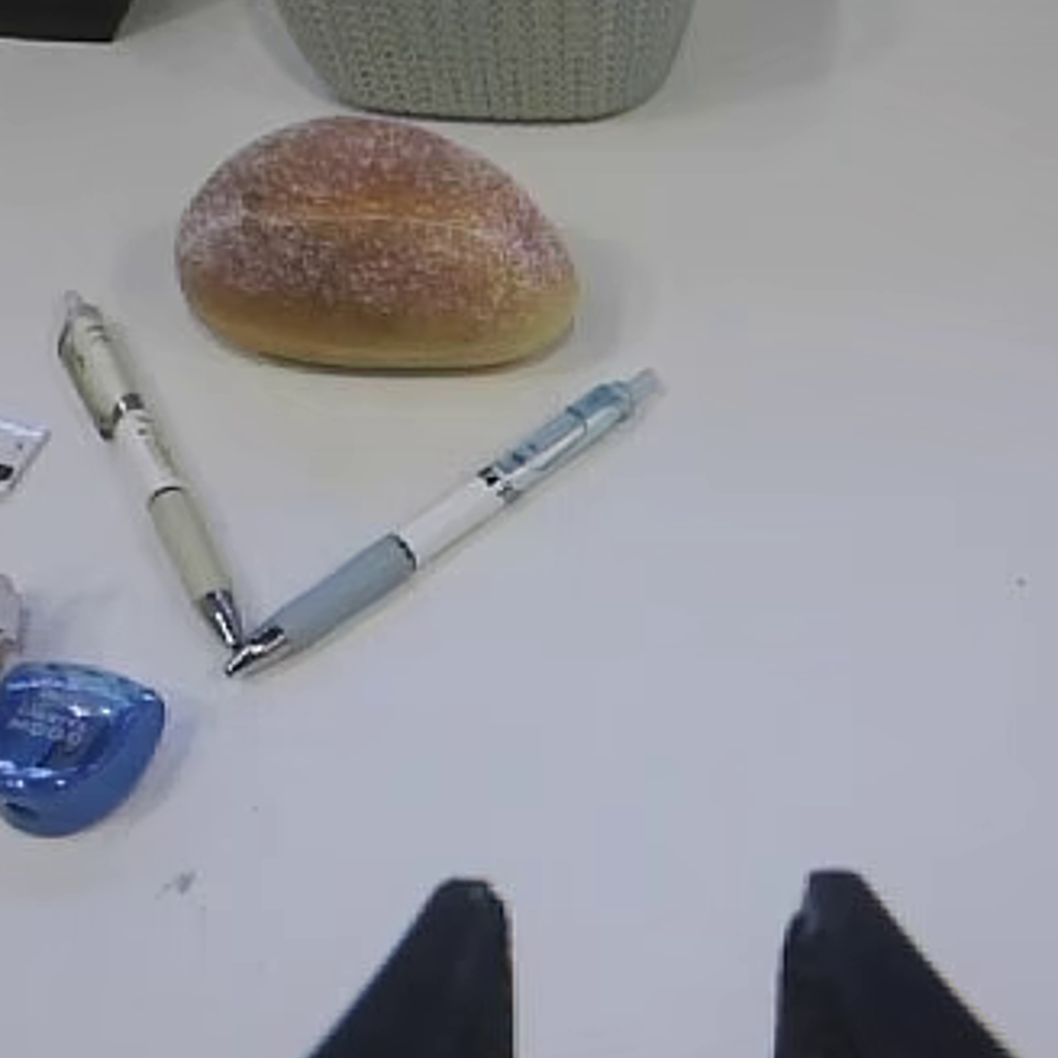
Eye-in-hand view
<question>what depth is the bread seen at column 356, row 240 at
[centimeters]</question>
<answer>42.1</answer>
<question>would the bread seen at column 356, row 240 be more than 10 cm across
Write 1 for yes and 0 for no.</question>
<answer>0</answer>
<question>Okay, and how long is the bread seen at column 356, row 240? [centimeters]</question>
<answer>10.7</answer>
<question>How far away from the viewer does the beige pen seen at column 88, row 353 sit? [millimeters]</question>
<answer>460</answer>
